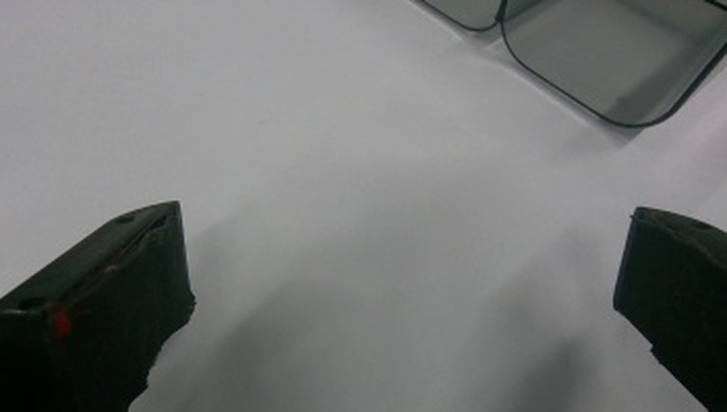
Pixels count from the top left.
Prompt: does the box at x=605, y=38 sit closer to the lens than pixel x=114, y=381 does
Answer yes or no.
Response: no

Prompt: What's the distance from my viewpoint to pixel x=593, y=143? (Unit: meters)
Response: 0.135 m

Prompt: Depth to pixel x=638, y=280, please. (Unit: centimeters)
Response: 8.4 cm

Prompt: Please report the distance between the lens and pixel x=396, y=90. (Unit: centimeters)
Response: 14.7 cm

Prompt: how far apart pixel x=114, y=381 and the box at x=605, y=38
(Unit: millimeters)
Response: 175 mm

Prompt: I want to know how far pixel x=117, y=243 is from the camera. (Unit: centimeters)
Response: 7.0 cm

